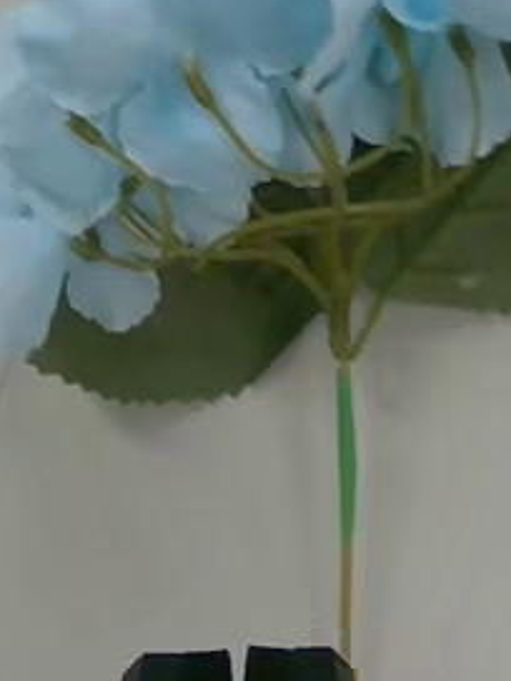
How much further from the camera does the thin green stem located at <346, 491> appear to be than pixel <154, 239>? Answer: 43 mm.
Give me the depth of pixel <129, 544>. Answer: 298 mm.
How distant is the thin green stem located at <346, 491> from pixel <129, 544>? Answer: 71 mm.
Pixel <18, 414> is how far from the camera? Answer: 308 mm.
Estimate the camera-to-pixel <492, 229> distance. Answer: 242 mm.
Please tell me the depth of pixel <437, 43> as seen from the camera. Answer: 189 mm.
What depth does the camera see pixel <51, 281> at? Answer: 234 mm.
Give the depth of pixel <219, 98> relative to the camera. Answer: 187 mm.
